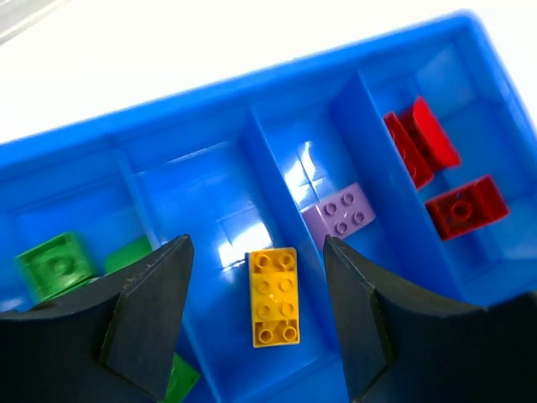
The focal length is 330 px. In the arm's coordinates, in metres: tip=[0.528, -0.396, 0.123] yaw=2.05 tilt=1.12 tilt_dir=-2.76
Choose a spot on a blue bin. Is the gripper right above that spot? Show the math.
Blue bin: pixel (221, 164)
Going straight down, the gripper lands at: (237, 258)
Error right in the image ~ -0.014 m
Error up in the image ~ 0.071 m
Image right, in the arm's axes = (cos(yaw), sin(yaw)) = (cos(2.05), sin(2.05)) = (-0.461, 0.887)
Image up, in the arm's axes = (-sin(yaw), cos(yaw)) = (-0.887, -0.461)
Move = error right * image right + error up * image up = -0.014 * (-0.461, 0.887) + 0.071 * (-0.887, -0.461) = (-0.057, -0.045) m
Target = tip + move = (0.528, -0.396) + (-0.057, -0.045) = (0.471, -0.441) m
Length of the move = sqrt((-0.057)**2 + (-0.045)**2) = 0.073 m
Lined up (within 0.02 m)? 0.073 >= 0.02, so no
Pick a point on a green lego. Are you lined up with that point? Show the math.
Green lego: pixel (56, 264)
Going straight down, the gripper lands at: (237, 258)
Error right in the image ~ -0.112 m
Error up in the image ~ -0.006 m
Image right, in the arm's axes = (cos(yaw), sin(yaw)) = (cos(2.05), sin(2.05)) = (-0.461, 0.887)
Image up, in the arm's axes = (-sin(yaw), cos(yaw)) = (-0.887, -0.461)
Move = error right * image right + error up * image up = -0.112 * (-0.461, 0.887) + (-0.006) * (-0.887, -0.461) = (0.057, -0.097) m
Target = tip + move = (0.528, -0.396) + (0.057, -0.097) = (0.585, -0.493) m
Length of the move = sqrt(0.057**2 + (-0.097)**2) = 0.113 m
Lined up (within 0.02 m)? 0.113 >= 0.02, so no
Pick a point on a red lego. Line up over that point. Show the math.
Red lego: pixel (472, 206)
Going straight down, the gripper lands at: (237, 258)
Error right in the image ~ 0.169 m
Error up in the image ~ 0.035 m
Image right, in the arm's axes = (cos(yaw), sin(yaw)) = (cos(2.05), sin(2.05)) = (-0.461, 0.887)
Image up, in the arm's axes = (-sin(yaw), cos(yaw)) = (-0.887, -0.461)
Move = error right * image right + error up * image up = 0.169 * (-0.461, 0.887) + 0.035 * (-0.887, -0.461) = (-0.109, 0.134) m
Target = tip + move = (0.528, -0.396) + (-0.109, 0.134) = (0.419, -0.262) m
Length of the move = sqrt((-0.109)**2 + 0.134**2) = 0.173 m
Lined up before the move (within 0.02 m)? 0.173 >= 0.02, so no
